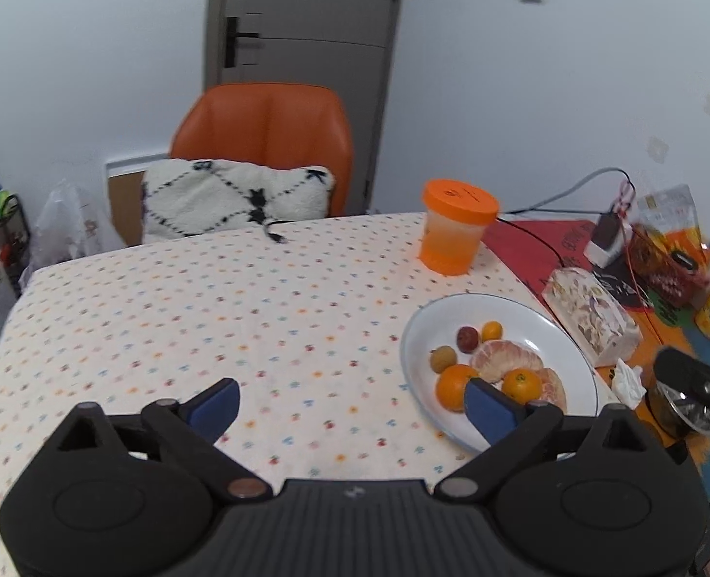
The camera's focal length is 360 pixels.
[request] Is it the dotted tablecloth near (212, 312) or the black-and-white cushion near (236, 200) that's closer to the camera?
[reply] The dotted tablecloth.
